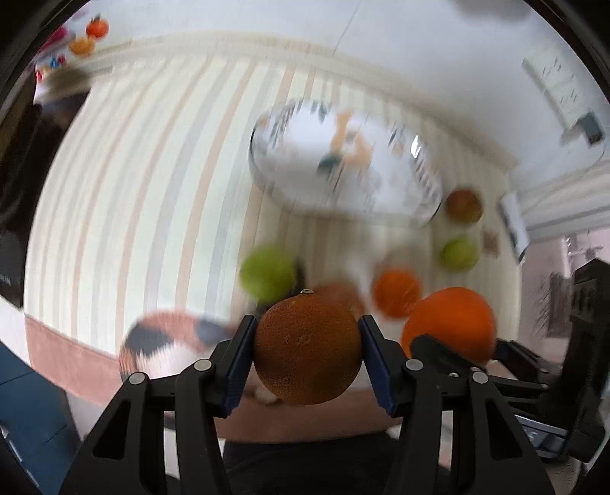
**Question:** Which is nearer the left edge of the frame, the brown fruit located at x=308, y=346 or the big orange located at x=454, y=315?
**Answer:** The brown fruit

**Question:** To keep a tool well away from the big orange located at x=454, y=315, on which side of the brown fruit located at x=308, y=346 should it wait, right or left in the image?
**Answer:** Left

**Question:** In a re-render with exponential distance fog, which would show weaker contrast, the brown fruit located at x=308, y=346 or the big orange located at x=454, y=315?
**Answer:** The big orange

